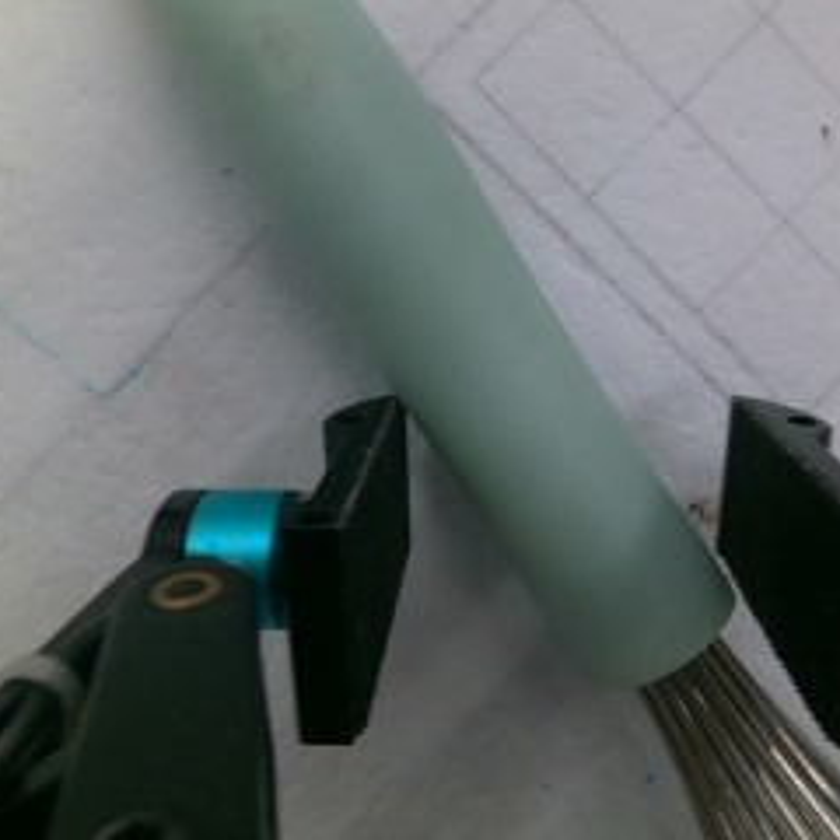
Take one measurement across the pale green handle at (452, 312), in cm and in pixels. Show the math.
Actual size ≈ 2.0 cm
Endpoints: (378, 359), (526, 267)
Apparent size = √((526 − 378)² + (359 − 267)²) = 174 px
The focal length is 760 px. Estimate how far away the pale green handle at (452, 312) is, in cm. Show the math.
Depth = focal length × actual size ÷ apparent size = 760 × 2.0 ÷ 174 = 8.7 cm
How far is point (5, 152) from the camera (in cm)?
10.2
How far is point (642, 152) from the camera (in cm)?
11.0
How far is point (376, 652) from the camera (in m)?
0.077
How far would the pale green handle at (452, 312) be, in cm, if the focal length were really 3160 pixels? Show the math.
Depth = focal length × actual size ÷ apparent size = 3160 × 2.0 ÷ 174 = 36.3 cm
